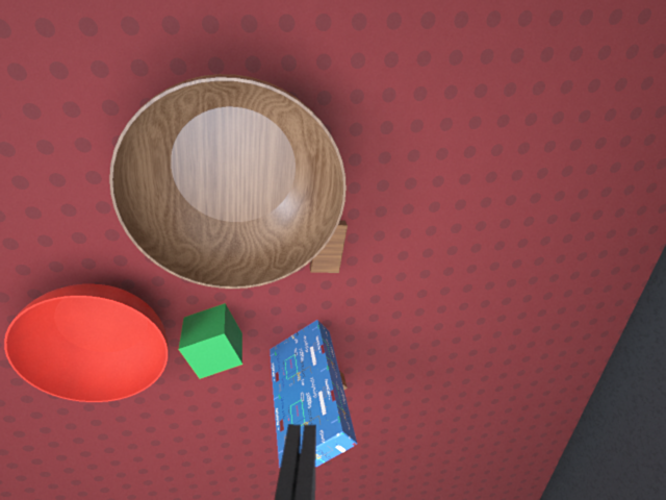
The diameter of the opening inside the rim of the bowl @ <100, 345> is 5.3 in.
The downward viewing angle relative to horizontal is 56 degrees.
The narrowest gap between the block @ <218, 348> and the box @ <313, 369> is 1.6 in.
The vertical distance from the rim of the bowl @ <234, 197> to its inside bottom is 2.3 in.
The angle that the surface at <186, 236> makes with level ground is 51 degrees.
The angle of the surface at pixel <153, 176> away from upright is 46 degrees.
